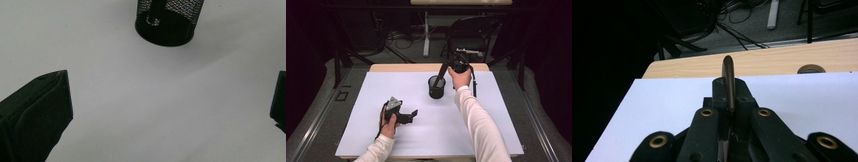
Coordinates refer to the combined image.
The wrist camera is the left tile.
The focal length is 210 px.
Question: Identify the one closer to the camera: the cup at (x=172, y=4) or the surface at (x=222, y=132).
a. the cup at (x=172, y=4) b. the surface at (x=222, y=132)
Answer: b

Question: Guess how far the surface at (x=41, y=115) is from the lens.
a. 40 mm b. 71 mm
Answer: b

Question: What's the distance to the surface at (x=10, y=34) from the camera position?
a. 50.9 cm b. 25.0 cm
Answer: b

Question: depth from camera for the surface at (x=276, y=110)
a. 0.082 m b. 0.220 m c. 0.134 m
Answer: a

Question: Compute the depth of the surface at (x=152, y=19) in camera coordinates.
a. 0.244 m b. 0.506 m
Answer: a

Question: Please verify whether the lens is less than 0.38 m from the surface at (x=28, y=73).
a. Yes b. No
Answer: a

